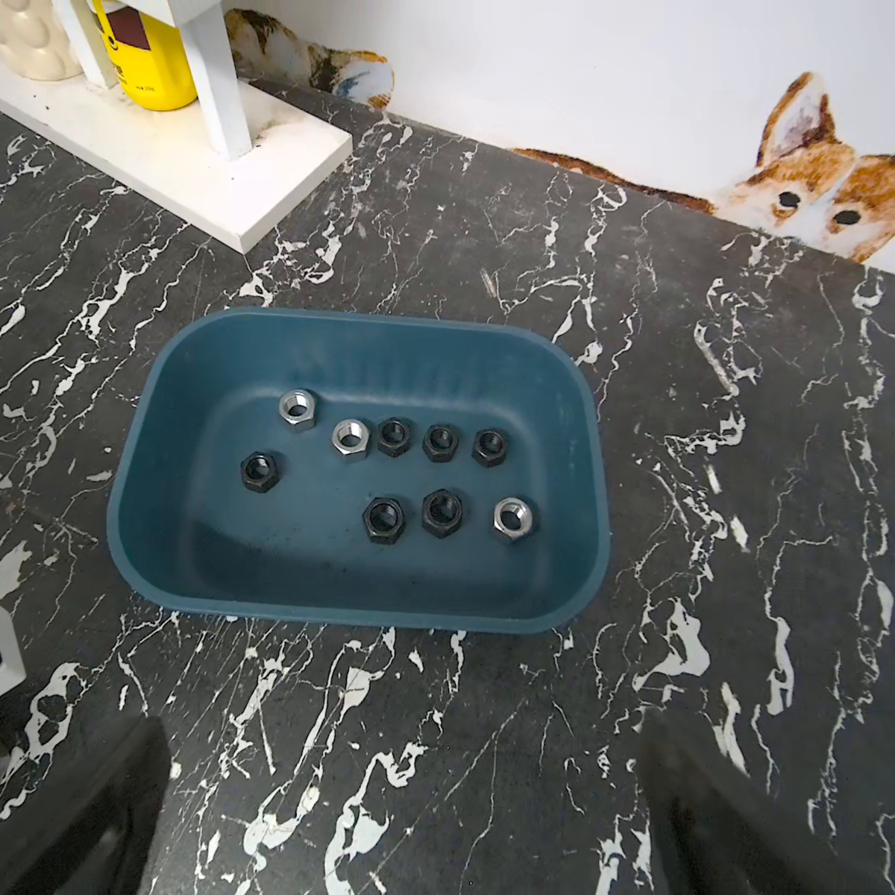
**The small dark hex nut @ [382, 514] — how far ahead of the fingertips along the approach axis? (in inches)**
7.8

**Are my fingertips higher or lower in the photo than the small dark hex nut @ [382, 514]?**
lower

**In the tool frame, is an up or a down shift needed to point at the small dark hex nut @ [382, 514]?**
down

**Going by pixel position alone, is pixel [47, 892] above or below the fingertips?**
below

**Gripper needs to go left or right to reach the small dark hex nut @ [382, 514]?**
left

